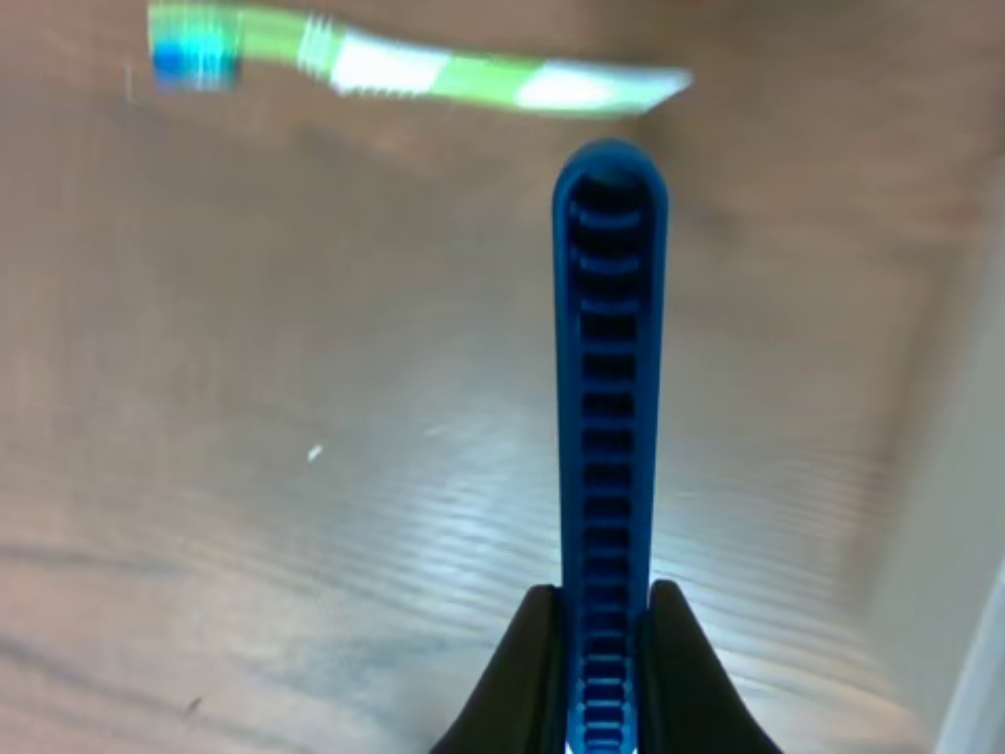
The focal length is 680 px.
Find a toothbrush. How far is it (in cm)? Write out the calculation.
Position in the image: (206, 38)
Edge pixels: (149, 42), (690, 80)
Size in pixels = √((690 − 149)² + (80 − 42)²) = 542 px
Actual size ≈ 19.7 cm
Depth = focal length × actual size / size in pixels = 680 × 19.7 / 542 = 24.7 cm
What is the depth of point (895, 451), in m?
0.27
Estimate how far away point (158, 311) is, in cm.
26.5
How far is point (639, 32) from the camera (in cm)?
24.2
